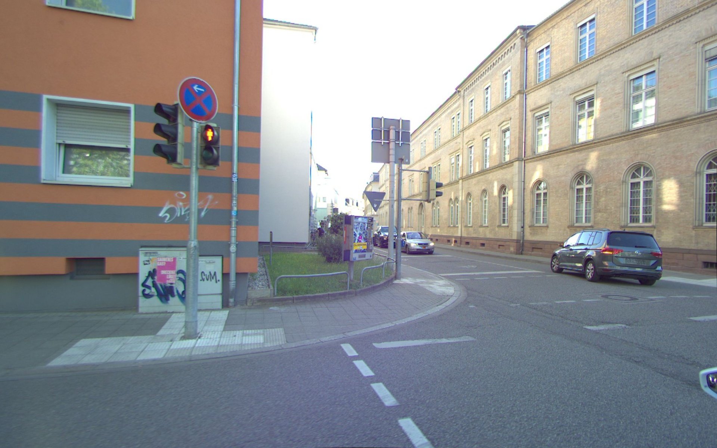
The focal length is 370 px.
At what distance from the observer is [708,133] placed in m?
14.1

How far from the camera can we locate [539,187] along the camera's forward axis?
22.5 m

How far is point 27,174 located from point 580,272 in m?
15.2

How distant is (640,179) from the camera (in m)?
16.8

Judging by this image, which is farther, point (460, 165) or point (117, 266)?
point (460, 165)

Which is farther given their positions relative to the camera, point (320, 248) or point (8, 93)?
point (320, 248)

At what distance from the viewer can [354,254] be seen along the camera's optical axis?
8.71 metres

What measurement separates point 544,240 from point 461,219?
11.1 m

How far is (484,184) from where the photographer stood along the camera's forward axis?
2816cm

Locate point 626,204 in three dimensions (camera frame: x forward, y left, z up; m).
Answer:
(17.33, -12.49, 1.03)

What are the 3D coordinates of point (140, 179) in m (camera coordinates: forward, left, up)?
(6.33, 3.80, 0.78)

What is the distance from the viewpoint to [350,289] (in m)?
8.12

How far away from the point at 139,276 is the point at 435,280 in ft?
25.1

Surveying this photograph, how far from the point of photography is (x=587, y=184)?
19530mm

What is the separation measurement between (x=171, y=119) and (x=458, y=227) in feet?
98.5

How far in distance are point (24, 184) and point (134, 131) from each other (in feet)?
5.96

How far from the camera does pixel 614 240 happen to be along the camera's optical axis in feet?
34.7

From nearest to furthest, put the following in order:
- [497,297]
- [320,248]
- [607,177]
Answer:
[497,297]
[320,248]
[607,177]

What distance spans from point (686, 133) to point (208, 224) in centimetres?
1809

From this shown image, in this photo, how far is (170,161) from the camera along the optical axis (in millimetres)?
5070

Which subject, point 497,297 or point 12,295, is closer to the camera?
point 12,295

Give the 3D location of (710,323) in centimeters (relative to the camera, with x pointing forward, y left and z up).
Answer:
(617, -586, -156)

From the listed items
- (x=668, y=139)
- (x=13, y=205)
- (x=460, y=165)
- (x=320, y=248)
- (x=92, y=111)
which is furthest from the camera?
(x=460, y=165)
